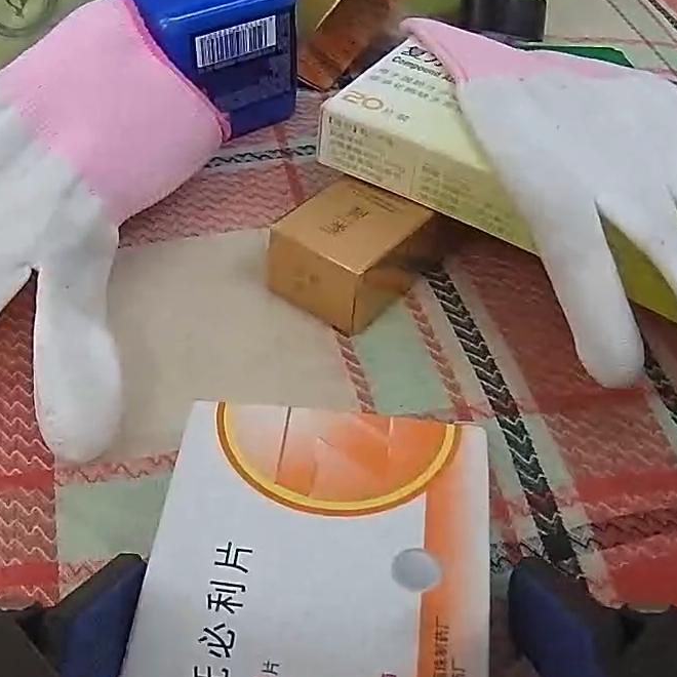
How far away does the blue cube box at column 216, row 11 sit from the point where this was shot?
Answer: about 22.6cm
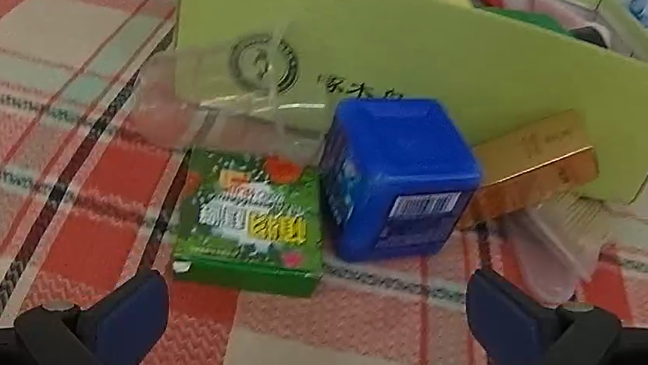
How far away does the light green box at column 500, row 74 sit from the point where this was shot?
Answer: about 27.4cm
